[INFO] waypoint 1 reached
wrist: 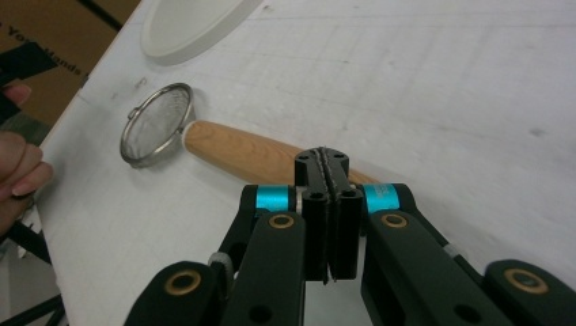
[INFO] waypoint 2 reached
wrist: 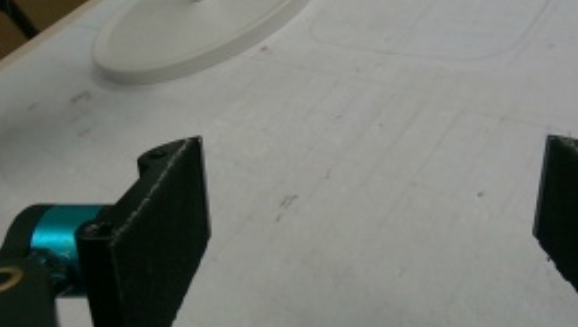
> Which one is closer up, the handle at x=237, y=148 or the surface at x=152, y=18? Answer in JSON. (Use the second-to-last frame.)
{"estimate": "handle at x=237, y=148"}
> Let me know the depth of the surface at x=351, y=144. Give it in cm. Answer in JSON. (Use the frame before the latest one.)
{"estimate_cm": 13.1}
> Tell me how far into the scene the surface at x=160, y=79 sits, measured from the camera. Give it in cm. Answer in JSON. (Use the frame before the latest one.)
{"estimate_cm": 27.5}
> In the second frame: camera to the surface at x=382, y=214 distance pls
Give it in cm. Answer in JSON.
{"estimate_cm": 19.1}
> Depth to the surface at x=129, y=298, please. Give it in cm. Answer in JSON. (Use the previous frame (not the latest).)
{"estimate_cm": 16.8}
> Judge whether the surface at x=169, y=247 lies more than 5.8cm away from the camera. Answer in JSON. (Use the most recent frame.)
{"estimate": true}
